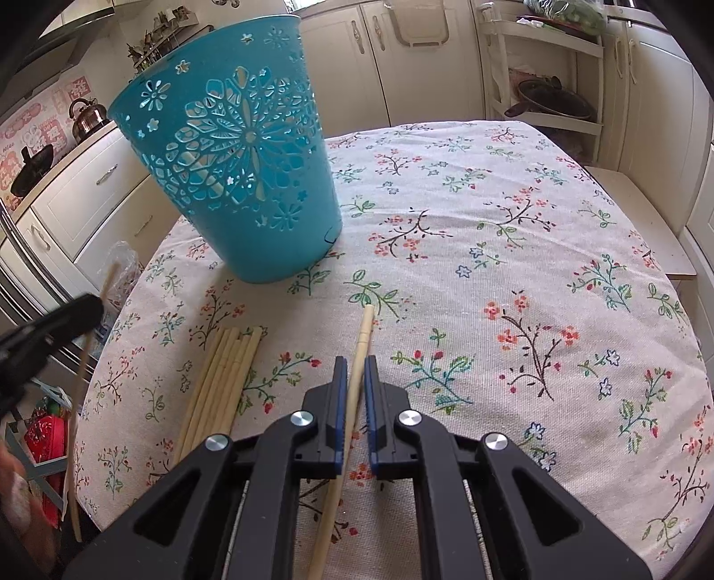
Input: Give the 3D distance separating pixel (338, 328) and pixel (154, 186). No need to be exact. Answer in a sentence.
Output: Taking depth into account, pixel (338, 328) and pixel (154, 186) are 143 cm apart.
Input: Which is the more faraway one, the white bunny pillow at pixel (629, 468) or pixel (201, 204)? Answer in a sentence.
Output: I can't find the white bunny pillow in this picture.
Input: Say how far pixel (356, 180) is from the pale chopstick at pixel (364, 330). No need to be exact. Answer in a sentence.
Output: The distance separating pixel (356, 180) and the pale chopstick at pixel (364, 330) is roughly 17 cm.
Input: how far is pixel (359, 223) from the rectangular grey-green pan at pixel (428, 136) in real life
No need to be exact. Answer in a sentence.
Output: I don't see the rectangular grey-green pan anywhere in the frame.
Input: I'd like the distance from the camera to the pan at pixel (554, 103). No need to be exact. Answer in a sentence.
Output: The distance between the lens and the pan at pixel (554, 103) is 51 cm.
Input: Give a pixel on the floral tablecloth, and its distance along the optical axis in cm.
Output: (536, 250), 15 cm
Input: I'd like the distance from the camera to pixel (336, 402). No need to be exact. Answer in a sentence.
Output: The distance between the lens and pixel (336, 402) is 9 cm.
